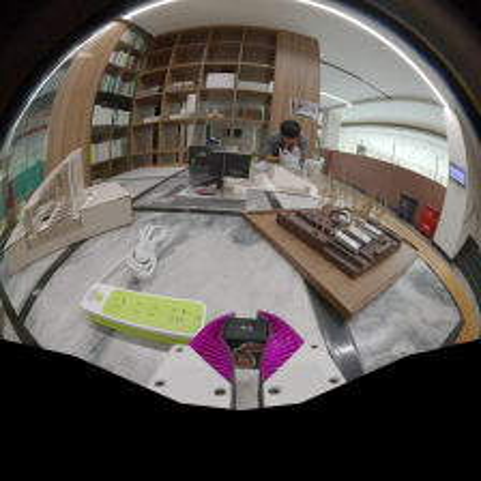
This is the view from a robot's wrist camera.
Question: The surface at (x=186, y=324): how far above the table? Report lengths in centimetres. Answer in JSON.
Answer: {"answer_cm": 3.1}

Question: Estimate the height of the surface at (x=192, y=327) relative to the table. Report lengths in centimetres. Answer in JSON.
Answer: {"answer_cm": 3.1}

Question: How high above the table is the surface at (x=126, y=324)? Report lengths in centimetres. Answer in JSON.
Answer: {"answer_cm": 2.8}

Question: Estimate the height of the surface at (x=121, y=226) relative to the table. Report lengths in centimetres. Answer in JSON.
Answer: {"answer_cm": 0.0}

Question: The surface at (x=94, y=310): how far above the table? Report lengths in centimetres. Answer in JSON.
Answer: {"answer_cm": 3.0}

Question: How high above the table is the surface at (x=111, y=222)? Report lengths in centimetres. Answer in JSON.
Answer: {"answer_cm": 2.3}

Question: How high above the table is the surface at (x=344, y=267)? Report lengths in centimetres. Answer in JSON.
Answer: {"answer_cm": 1.7}

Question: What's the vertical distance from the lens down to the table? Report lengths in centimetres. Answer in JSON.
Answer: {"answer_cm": 22.4}

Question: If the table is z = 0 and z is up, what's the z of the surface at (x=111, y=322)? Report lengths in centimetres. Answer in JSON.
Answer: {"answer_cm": 2.0}

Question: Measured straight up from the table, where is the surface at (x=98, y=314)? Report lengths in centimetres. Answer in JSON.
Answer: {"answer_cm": 2.8}

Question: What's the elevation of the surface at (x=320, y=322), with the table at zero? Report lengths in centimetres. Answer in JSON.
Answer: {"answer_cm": 0.0}

